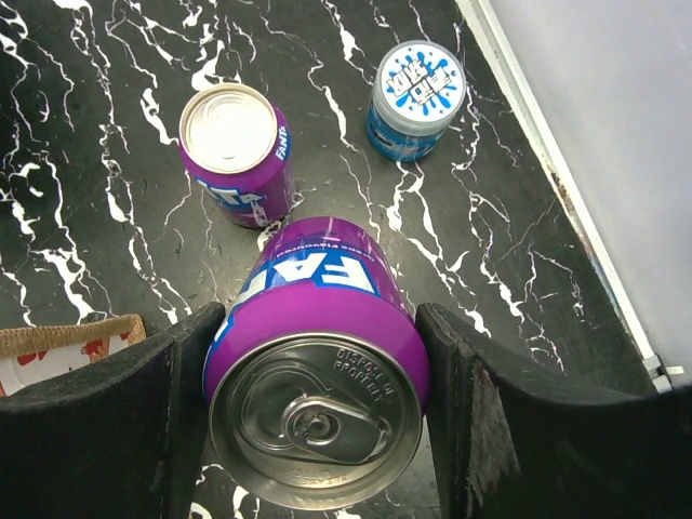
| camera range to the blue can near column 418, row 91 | 12 in |
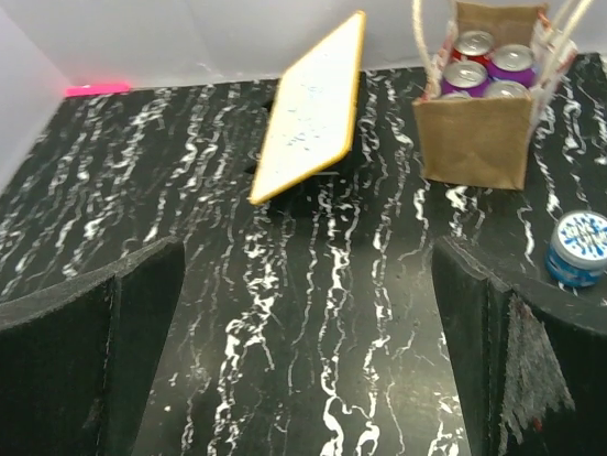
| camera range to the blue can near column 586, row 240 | 18 in |
